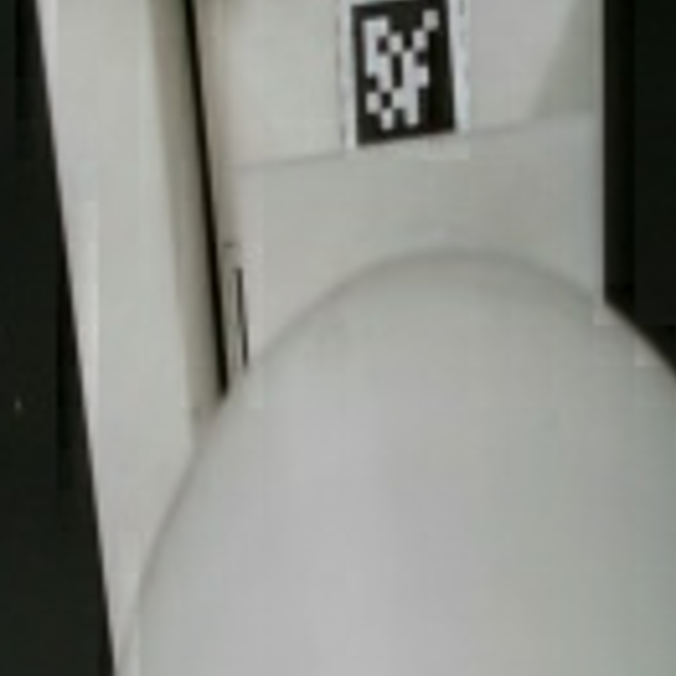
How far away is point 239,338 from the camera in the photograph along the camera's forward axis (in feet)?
0.610

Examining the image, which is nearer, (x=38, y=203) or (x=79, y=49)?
(x=79, y=49)

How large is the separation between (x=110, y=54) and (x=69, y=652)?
93mm

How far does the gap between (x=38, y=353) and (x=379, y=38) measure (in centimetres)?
9.0

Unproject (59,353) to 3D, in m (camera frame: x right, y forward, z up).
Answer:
(-0.064, 0.195, -0.002)

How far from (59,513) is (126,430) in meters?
0.046

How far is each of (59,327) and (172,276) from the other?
0.156 feet

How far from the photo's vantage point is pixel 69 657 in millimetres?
206

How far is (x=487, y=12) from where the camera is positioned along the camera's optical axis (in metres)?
0.168

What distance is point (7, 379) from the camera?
0.196 m

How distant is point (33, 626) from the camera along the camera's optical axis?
8.08 inches

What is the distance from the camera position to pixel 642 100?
0.181 meters

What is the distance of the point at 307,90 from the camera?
0.566 ft

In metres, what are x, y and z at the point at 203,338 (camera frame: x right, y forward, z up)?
(-0.028, 0.175, 0.000)

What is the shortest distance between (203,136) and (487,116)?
61 millimetres

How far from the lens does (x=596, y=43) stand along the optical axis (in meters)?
0.168

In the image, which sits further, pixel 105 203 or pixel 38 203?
pixel 38 203

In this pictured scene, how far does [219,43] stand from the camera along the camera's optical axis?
0.174 metres

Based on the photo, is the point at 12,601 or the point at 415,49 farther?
the point at 12,601

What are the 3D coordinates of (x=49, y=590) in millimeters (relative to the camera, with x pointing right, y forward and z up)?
(-70, 204, -35)

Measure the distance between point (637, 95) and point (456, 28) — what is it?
0.149ft
